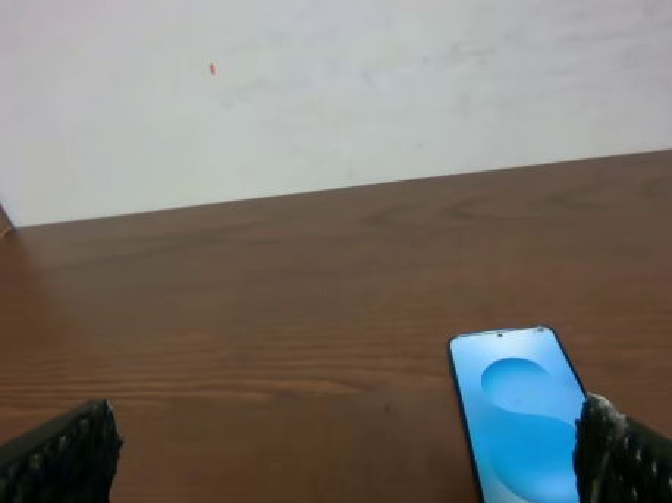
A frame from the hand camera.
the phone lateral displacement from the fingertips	10.0 centimetres right
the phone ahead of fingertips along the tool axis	15.7 centimetres
